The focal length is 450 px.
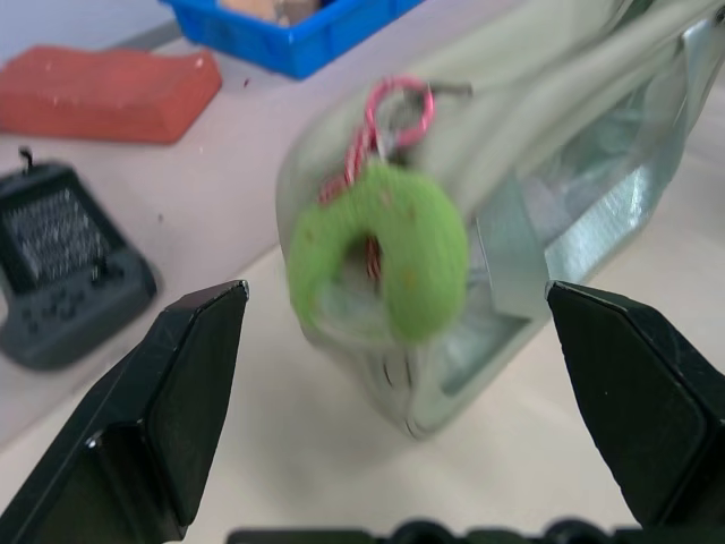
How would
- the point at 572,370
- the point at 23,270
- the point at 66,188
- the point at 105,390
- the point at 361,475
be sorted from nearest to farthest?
the point at 105,390, the point at 572,370, the point at 361,475, the point at 23,270, the point at 66,188

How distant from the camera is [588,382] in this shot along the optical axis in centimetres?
8.9

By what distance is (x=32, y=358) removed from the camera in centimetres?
25.4

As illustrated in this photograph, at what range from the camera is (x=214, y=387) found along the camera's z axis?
3.16 inches

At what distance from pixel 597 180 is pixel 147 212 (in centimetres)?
33.0

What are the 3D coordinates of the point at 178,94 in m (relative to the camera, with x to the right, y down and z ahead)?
(-0.176, -0.171, 0.419)

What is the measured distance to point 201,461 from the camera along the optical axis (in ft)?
0.239

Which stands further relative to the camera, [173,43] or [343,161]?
[173,43]

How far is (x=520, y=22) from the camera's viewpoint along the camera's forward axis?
151mm

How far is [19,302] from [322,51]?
0.369 m

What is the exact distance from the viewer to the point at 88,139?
43.4 centimetres

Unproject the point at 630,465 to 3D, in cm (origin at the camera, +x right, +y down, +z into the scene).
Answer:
(4.5, 3.2, 7.5)

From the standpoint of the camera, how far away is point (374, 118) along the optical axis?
0.107m

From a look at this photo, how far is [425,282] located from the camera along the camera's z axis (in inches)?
3.95

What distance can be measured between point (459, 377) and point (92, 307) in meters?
0.218

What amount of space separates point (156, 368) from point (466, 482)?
191 mm

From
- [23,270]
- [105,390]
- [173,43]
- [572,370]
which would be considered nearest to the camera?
[105,390]

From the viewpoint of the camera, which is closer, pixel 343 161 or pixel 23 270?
pixel 343 161

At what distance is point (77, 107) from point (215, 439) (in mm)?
453

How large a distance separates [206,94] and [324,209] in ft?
1.367

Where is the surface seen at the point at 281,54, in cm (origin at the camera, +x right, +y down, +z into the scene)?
(-8.5, -22.7, 45.8)

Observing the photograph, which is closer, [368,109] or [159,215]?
[368,109]

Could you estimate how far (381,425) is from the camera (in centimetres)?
23.6
